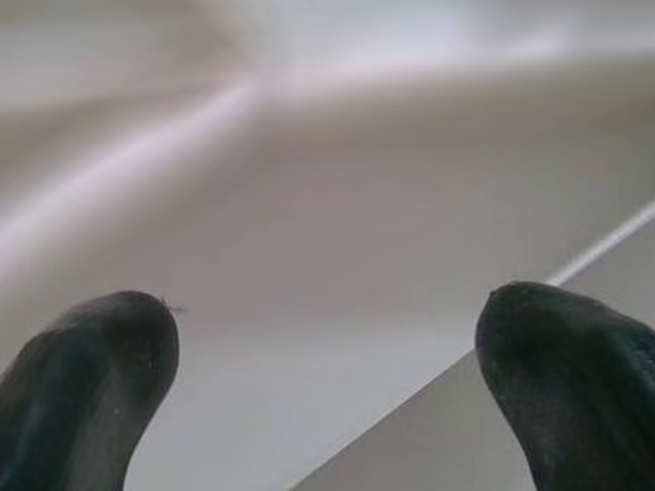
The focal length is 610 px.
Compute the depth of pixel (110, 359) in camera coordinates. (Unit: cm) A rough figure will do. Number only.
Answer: 7
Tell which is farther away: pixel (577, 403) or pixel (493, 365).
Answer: pixel (493, 365)
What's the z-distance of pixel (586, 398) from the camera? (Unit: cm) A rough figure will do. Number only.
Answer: 7
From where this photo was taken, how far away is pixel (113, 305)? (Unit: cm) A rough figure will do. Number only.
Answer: 8
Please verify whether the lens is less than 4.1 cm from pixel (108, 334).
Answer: no
